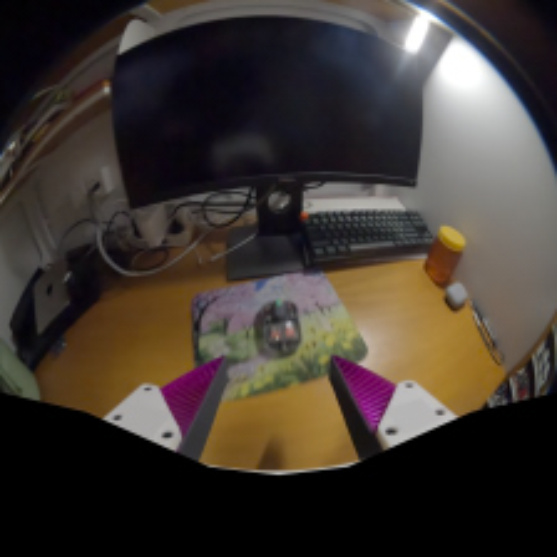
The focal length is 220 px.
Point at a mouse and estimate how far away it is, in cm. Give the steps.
Position in the image: (279, 326)
Opposite edges: (278, 299), (278, 354)
Size in the image = 354 - 299 = 55 px
Actual size: about 8.5 cm
Distance = focal length * actual size / size in the image = 220 * 8.5 / 55 = 34.0 cm
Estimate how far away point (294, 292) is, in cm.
40.3
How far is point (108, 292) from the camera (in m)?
0.405
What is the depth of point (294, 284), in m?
0.416
